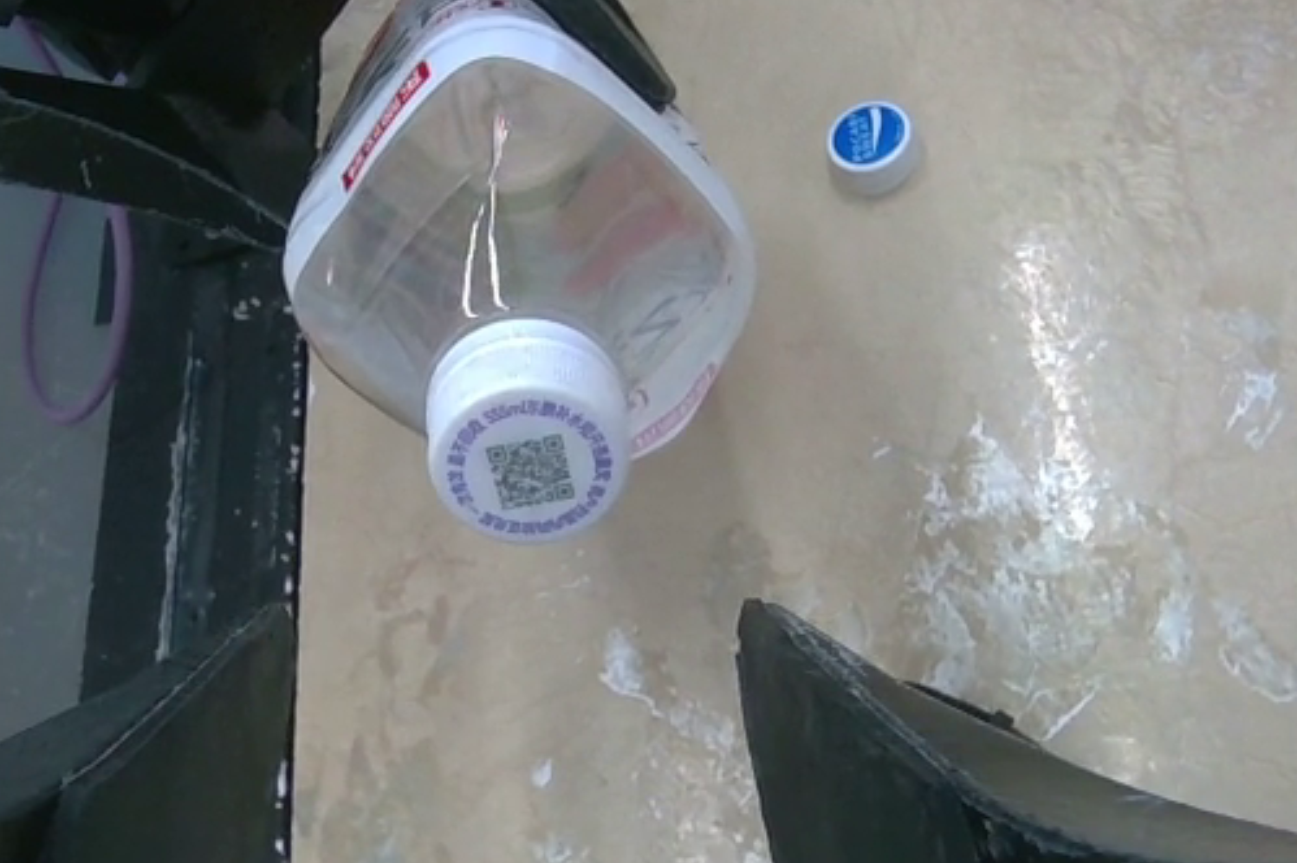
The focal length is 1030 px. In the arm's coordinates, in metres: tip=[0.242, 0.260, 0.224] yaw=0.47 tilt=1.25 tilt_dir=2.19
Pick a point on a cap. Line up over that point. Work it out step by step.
Cap: pixel (528, 463)
Going straight down, the gripper lands at: (779, 761)
Gap right in the picture ≈ 0.008 m, after correcting for the viewing angle (in raw pixels, the point is left of the landing spot)
Gap up in the picture ≈ 0.021 m
Picture right, in the arm's axes = (cos(yaw), sin(yaw)) = (cos(0.47), sin(0.47)) = (0.892, 0.453)
Picture up, in the arm's axes = (-sin(yaw), cos(yaw)) = (-0.453, 0.892)
Move = gap right · picture right + gap up · picture up = 0.008 · (0.892, 0.453) + 0.021 · (-0.453, 0.892) = (-0.002, 0.022) m
Target = tip + move = (0.242, 0.260) + (-0.002, 0.022) = (0.240, 0.282) m
Length of the move = √((-0.002)² + 0.022²) = 0.022 m
Already lined up (within 0.02 m)? 0.022 ≥ 0.02, so no
